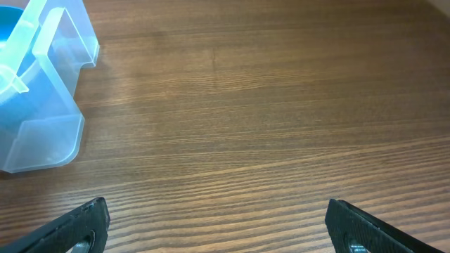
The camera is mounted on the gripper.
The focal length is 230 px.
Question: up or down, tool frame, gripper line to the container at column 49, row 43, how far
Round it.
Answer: In the eye-in-hand camera, the up/down gap between the gripper's aim and the container at column 49, row 43 is 0.05 m up.

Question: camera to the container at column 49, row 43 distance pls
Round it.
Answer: Relative to the camera, the container at column 49, row 43 sits at a depth of 0.23 m.

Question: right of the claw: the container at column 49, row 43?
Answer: no

